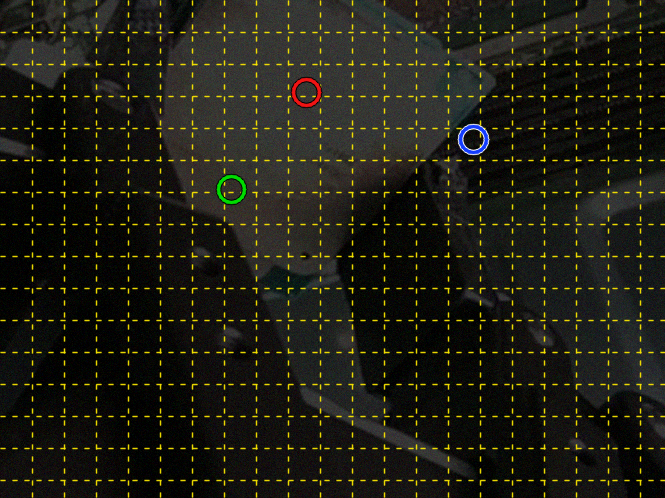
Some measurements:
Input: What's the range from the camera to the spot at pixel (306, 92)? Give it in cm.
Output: 14.7 centimetres.
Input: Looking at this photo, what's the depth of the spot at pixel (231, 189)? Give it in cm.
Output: 15.3 centimetres.
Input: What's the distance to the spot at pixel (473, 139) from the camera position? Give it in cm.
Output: 27.2 centimetres.
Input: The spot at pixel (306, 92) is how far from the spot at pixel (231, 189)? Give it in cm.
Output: 2.0 centimetres.
